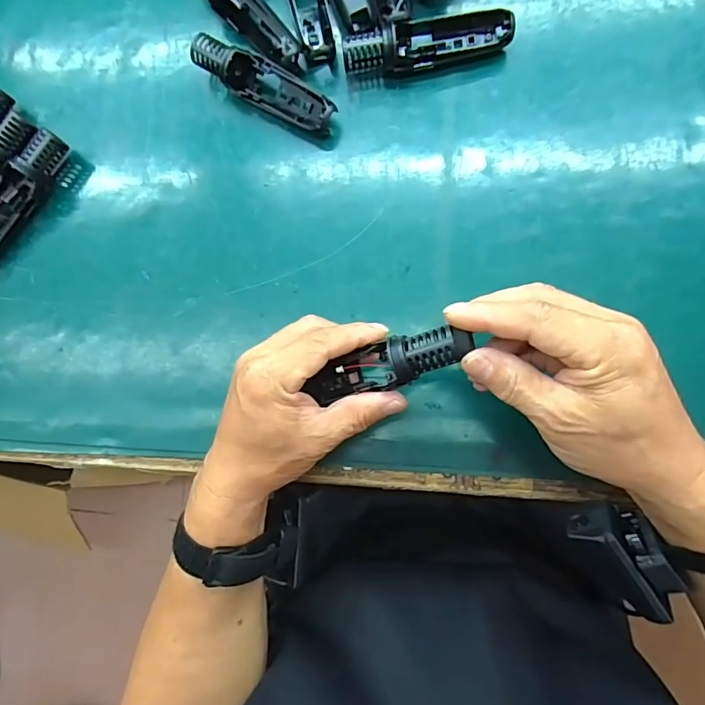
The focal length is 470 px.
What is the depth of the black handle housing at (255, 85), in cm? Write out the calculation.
Endpoints: (191, 43), (330, 121)
True size ~ 12.3 cm
Apparent size = sqrt((330 - 191)**2 + (121 - 43)**2) = 159 px
Depth = focal length * true size / apparent size = 470 * 12.3 / 159 = 36.4 cm
